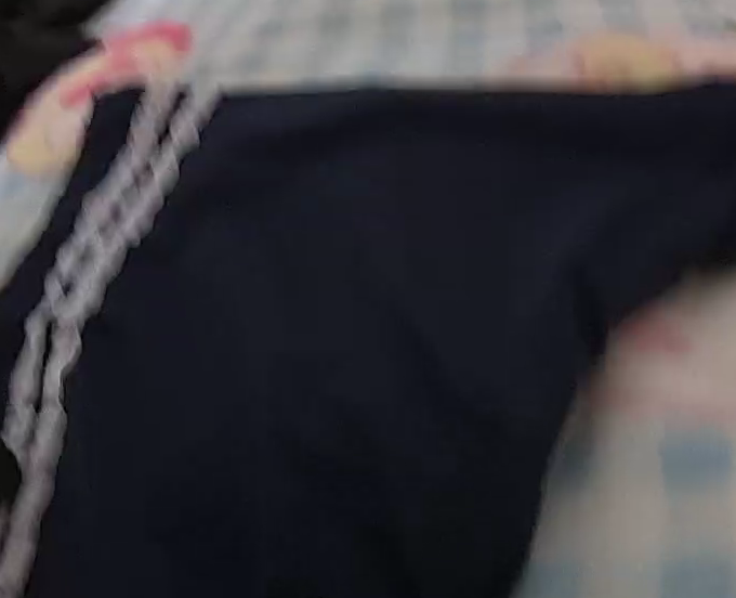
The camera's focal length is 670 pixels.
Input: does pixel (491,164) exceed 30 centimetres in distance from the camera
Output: no
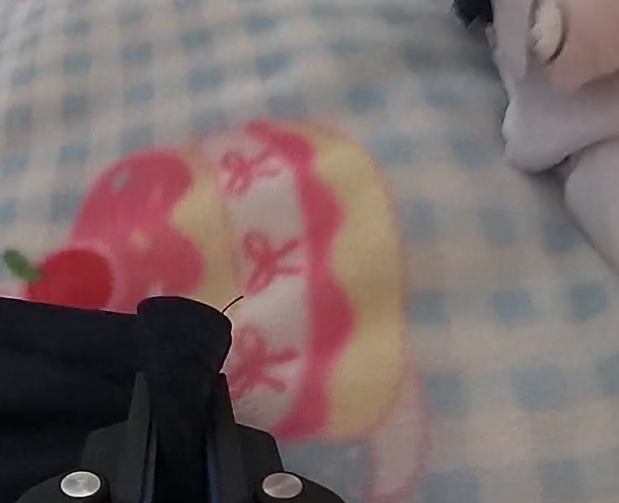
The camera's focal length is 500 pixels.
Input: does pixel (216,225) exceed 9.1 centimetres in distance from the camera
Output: yes
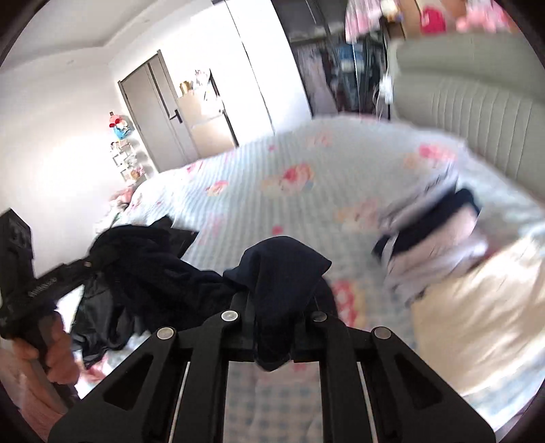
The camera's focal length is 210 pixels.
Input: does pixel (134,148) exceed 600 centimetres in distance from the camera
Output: no
